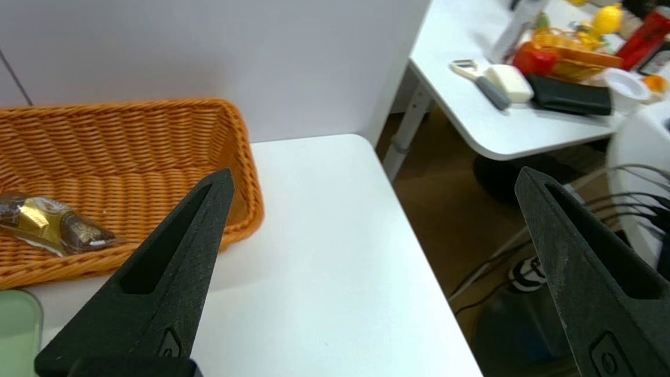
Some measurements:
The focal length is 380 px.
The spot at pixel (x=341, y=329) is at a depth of 39.1 centimetres.
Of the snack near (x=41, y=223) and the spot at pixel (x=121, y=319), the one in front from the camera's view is the spot at pixel (x=121, y=319).
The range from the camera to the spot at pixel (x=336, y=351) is 37.6 centimetres.
